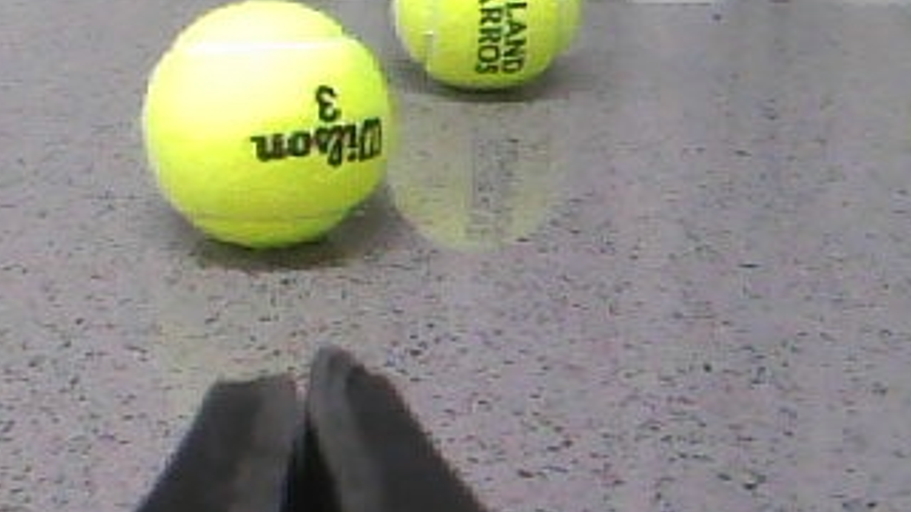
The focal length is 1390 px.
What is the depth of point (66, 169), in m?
0.45
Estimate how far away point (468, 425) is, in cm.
30.5
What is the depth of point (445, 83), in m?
0.53
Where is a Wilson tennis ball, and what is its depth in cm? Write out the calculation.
Location: (269, 106)
Edge pixels: (143, 123), (388, 123)
Apparent span = 388 - 143 = 245 px
True span: about 6.5 cm
Depth = focal length * true span / apparent span = 1390 * 6.5 / 245 = 36.9 cm
